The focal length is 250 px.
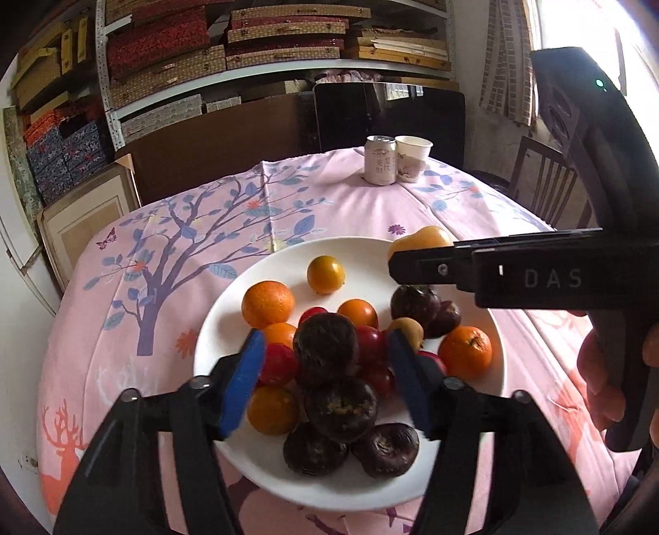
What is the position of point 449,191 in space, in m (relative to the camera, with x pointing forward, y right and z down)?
(0.431, 0.238, -0.154)

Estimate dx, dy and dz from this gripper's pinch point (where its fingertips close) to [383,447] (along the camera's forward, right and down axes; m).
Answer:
(0.000, 0.037, 0.078)

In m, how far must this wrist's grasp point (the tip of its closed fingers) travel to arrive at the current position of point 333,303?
0.12

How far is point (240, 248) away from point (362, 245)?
0.570 ft

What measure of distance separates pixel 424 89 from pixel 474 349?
141.7cm

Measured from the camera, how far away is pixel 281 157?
1.09 metres

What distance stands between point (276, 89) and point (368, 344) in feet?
4.07

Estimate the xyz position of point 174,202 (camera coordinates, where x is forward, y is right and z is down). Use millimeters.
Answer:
(470, -331, -151)

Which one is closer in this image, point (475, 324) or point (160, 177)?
point (475, 324)

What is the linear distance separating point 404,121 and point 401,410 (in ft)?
4.39

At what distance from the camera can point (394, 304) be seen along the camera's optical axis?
192 mm

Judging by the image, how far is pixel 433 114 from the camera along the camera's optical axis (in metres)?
1.13

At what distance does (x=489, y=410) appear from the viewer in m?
0.06

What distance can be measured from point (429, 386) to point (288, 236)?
1.009ft

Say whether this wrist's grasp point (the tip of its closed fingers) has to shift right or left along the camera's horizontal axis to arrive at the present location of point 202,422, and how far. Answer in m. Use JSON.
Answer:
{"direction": "left", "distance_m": 0.036}

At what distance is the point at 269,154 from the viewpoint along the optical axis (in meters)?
1.06

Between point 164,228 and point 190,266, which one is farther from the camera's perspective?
point 164,228

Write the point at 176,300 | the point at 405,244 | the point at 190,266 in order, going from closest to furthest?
1. the point at 405,244
2. the point at 176,300
3. the point at 190,266

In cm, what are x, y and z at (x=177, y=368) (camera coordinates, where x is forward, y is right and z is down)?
(20.5, -14.6, 9.6)

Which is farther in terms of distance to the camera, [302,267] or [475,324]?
[302,267]

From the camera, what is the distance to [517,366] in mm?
181

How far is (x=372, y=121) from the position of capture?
1.06 metres

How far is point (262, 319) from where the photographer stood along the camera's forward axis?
19.9 cm

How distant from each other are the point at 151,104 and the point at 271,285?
1.15 metres

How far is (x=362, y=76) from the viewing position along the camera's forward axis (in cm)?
106.8

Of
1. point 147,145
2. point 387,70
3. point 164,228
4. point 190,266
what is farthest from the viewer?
point 387,70

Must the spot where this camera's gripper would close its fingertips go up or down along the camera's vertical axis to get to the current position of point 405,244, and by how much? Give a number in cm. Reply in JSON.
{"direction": "up", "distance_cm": 5.2}
